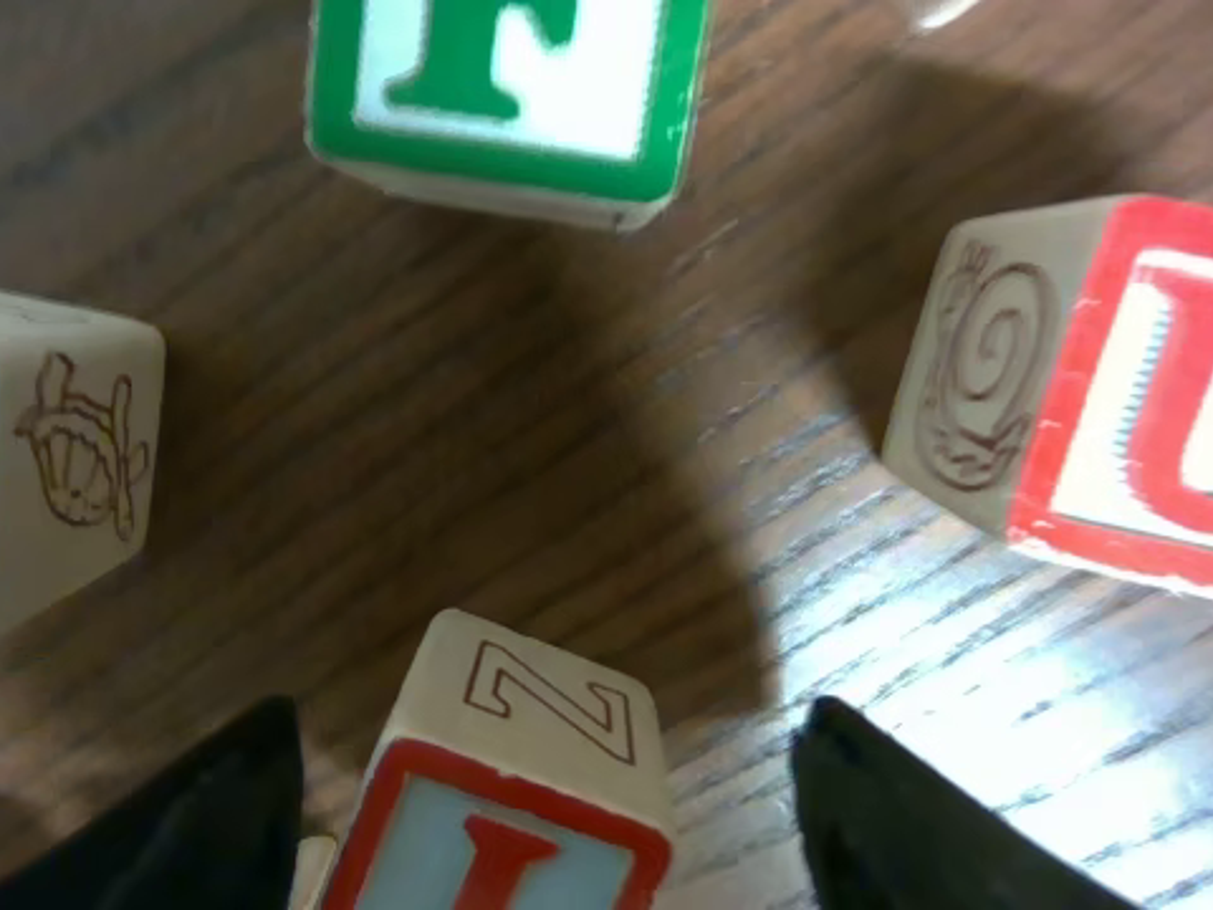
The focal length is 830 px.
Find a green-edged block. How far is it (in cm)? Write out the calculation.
Pixel: (504, 104)
Edges: (309, 115), (693, 115)
Size in pixels = 693 - 309 = 384 px
Real size ~ 3.0 cm
Distance = focal length * real size / size in pixels = 830 * 3.0 / 384 = 6.5 cm
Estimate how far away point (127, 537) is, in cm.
9.9
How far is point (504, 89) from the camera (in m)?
0.063
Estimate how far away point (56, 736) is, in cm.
11.0
